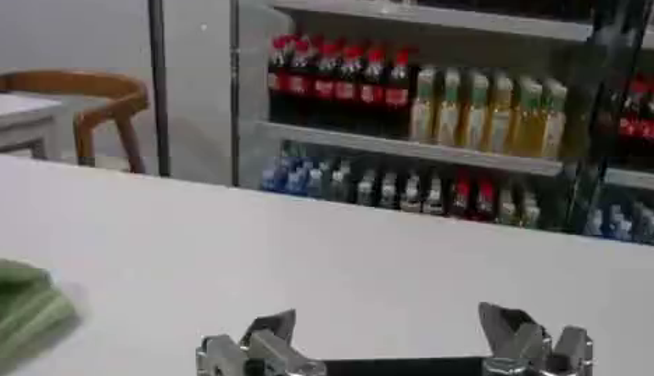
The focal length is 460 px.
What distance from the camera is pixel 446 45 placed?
1.55m

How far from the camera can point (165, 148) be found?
214.9 centimetres

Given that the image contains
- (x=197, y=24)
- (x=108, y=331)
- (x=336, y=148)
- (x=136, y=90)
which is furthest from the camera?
(x=197, y=24)

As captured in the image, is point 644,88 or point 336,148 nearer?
point 644,88

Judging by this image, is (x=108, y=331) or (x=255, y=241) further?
(x=255, y=241)

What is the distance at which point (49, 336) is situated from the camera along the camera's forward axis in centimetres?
35.6

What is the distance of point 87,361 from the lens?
0.33m

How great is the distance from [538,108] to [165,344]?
3.842ft

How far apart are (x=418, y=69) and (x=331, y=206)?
0.84 m

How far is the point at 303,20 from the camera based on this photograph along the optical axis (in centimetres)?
162.5

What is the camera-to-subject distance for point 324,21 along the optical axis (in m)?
1.61

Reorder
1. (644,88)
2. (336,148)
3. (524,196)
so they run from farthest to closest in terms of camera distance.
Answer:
(336,148), (524,196), (644,88)

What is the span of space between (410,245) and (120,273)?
11.77 inches

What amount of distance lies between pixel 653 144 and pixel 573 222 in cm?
32.2

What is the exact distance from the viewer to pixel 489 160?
1.25m

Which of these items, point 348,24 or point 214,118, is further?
point 214,118

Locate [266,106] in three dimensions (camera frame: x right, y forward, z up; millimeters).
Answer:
(-179, 1459, 244)

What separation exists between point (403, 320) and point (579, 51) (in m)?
1.16

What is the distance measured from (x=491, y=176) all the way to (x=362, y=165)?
0.42m

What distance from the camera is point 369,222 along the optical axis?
0.59 m

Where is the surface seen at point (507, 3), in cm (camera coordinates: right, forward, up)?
(47.9, 120.7, 48.7)

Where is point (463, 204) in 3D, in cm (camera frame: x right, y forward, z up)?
(40.0, 132.0, -4.9)

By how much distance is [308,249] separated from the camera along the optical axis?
0.51 meters
